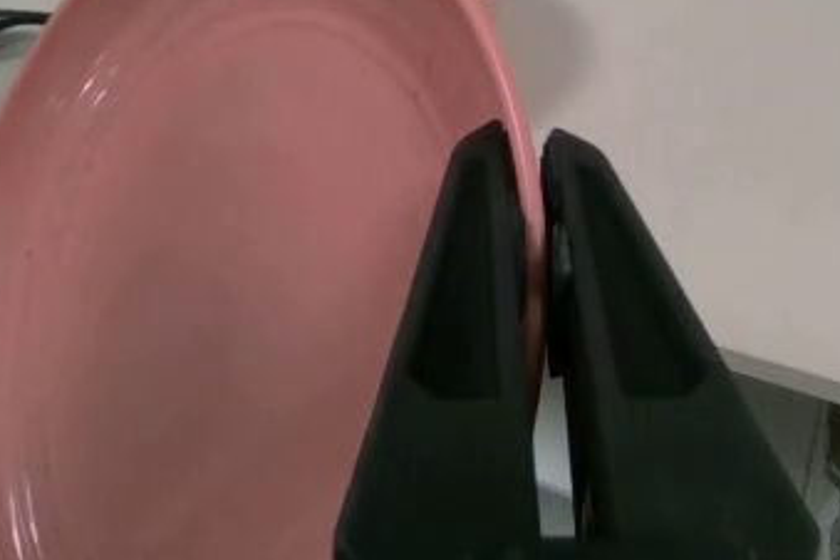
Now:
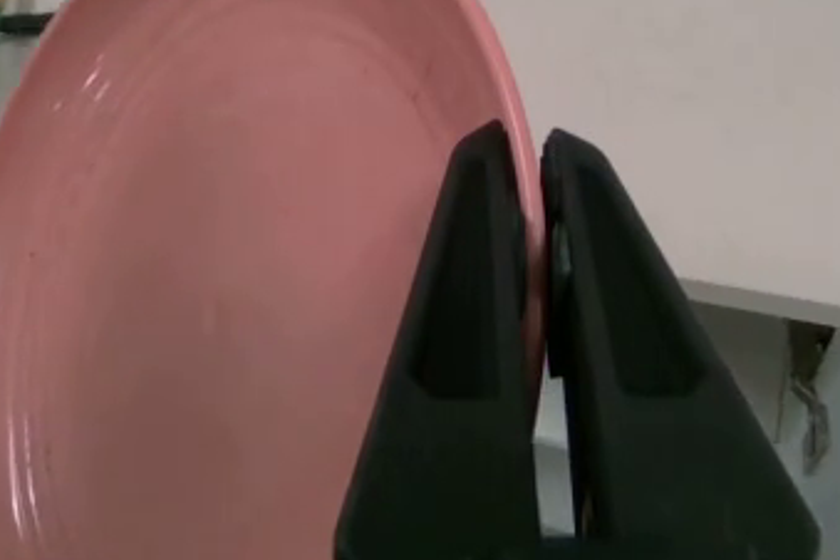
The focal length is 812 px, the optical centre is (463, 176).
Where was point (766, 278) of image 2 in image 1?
[816, 360]
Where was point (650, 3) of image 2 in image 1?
[718, 69]
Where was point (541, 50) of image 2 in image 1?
[606, 105]
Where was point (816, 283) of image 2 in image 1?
out of view
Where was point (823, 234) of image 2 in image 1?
out of view
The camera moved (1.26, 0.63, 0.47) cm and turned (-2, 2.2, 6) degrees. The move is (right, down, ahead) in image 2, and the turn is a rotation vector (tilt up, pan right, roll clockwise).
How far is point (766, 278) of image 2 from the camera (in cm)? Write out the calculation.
In image 1: (816, 360)
Lens distortion: small
Without the rotation = (816, 360) rotated by (2, -2.2, -6) degrees = (793, 292)
Parallax in x = 793 - 766 = 27 px
Pixels from centre = 793 - 463 = 330 px
Depth = (focal length * move right - pixels from centre * move ahead) / parallax = (812 * 1.26 - 330 * 0.47) / 27 = (1023.12 - 155.1) / 27 = 868.02 / 27 = 32.1 cm
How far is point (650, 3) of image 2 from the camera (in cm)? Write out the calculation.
In image 1: (718, 69)
Lens distortion: small
Without the rotation = (718, 69) rotated by (2, -2.2, -6) degrees = (672, 17)
Parallax in x = 672 - 650 = 22 px
Pixels from centre = 672 - 463 = 209 px
Depth = (focal length * move right - pixels from centre * move ahead) / parallax = (812 * 1.26 - 209 * 0.47) / 22 = (1023.12 - 98.23) / 22 = 924.89 / 22 = 42.0 cm
